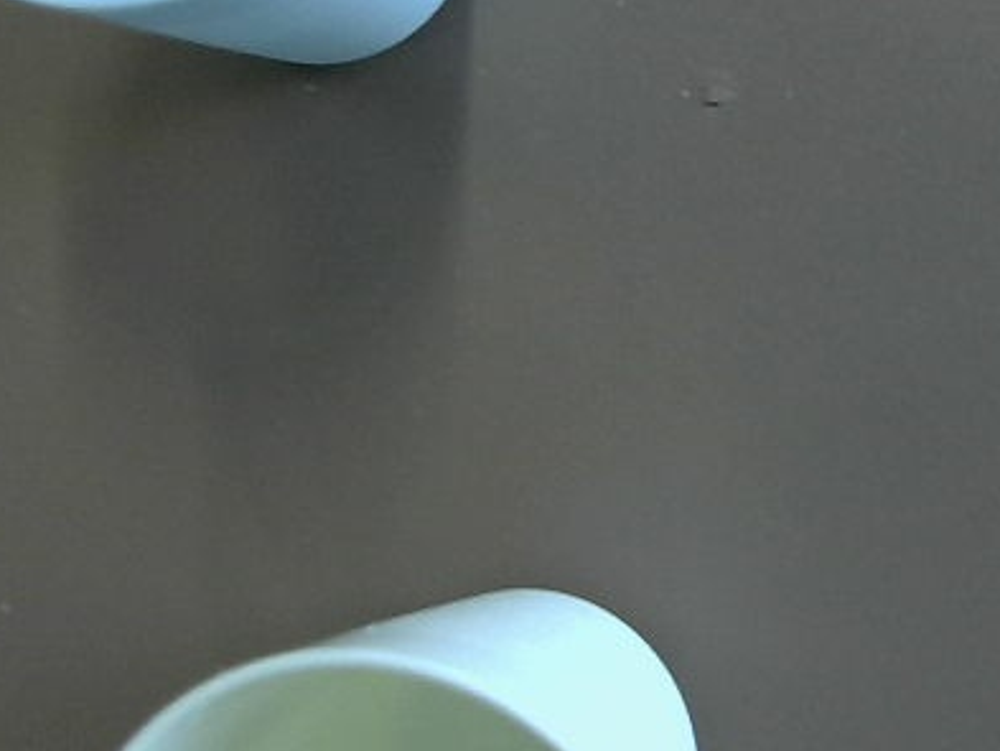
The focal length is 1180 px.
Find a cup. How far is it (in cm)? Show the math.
Position in the image: (301, 736)
Endpoints: (151, 721), (688, 721)
Apparent span = 688 - 151 = 537 px
Physical span ≈ 8.9 cm
Distance = focal length × physical span / apparent span = 1180 × 8.9 / 537 = 19.6 cm
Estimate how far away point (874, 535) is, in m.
0.207
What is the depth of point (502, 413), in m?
0.217
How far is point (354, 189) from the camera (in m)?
0.223
